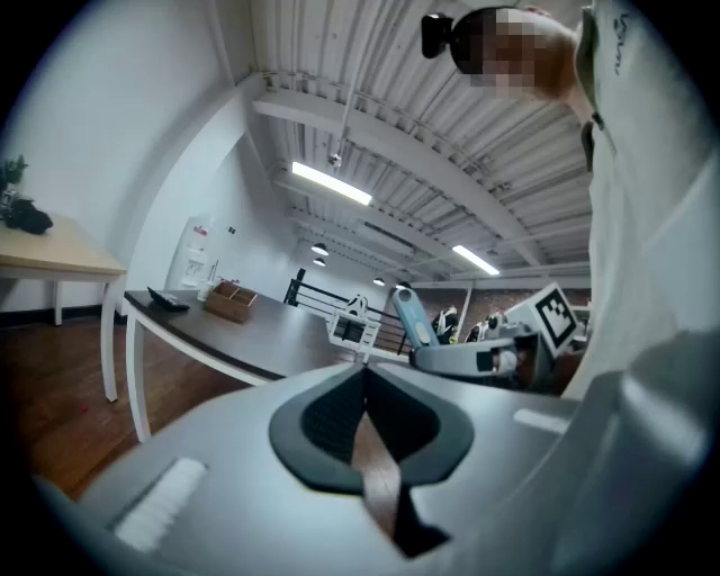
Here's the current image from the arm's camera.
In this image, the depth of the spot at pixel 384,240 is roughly 14 feet.
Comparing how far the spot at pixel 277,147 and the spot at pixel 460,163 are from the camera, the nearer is the spot at pixel 460,163.
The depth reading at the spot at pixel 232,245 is 9 feet.
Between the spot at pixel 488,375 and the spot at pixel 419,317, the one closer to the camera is the spot at pixel 488,375.
